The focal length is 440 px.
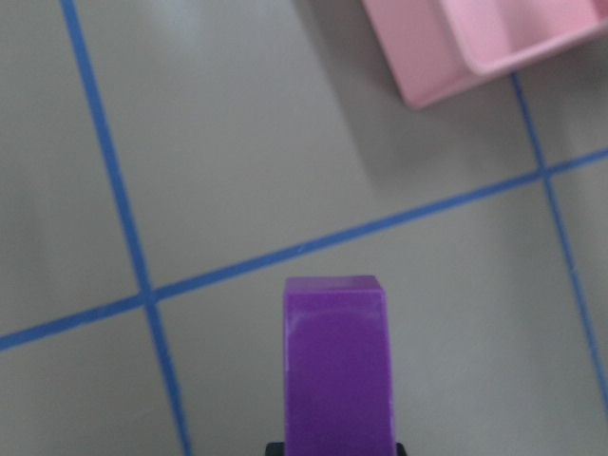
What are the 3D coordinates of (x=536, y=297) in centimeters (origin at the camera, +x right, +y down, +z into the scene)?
(23.3, 6.8, 44.4)

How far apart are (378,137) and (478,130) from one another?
110 millimetres

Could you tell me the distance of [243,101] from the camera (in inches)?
15.00

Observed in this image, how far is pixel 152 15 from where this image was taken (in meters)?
0.37

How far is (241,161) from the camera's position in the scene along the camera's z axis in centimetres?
37.6

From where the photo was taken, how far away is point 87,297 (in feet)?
1.10

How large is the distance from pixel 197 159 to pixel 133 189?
56 mm

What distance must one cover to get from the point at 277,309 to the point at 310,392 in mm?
245

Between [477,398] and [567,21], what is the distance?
415mm

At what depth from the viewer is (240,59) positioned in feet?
1.26

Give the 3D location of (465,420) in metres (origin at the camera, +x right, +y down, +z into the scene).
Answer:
(0.151, 0.177, 0.411)

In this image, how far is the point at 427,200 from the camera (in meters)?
0.42

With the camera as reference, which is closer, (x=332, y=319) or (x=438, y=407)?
(x=332, y=319)

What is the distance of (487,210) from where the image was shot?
43.8 cm

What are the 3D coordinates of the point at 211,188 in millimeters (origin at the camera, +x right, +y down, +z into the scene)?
(-77, -35, 367)

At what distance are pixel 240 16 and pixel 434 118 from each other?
203 millimetres

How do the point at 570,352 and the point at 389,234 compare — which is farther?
the point at 570,352

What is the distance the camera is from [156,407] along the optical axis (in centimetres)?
34.1

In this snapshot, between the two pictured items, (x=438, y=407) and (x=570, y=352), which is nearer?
(x=438, y=407)

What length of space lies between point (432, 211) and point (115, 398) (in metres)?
0.31

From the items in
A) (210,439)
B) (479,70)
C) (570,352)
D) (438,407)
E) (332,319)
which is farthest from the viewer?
(570,352)

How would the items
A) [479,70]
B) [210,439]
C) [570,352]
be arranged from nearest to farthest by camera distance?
[479,70] → [210,439] → [570,352]

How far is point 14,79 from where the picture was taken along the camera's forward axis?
335 millimetres
